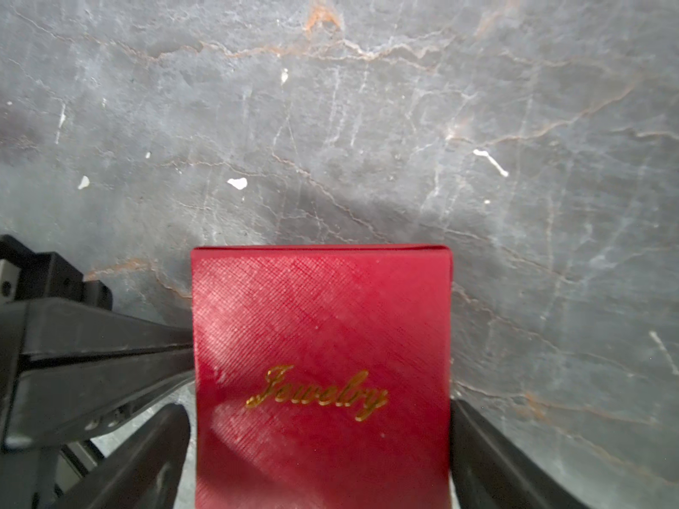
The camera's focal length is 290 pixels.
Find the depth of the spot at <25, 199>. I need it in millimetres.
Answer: 185mm.
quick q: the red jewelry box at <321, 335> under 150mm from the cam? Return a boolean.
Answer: True
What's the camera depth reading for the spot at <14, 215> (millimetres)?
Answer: 188mm.
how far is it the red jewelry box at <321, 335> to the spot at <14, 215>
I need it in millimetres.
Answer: 260mm.
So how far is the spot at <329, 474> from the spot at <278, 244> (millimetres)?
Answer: 90mm.
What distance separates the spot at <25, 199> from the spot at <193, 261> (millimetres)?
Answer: 206mm.
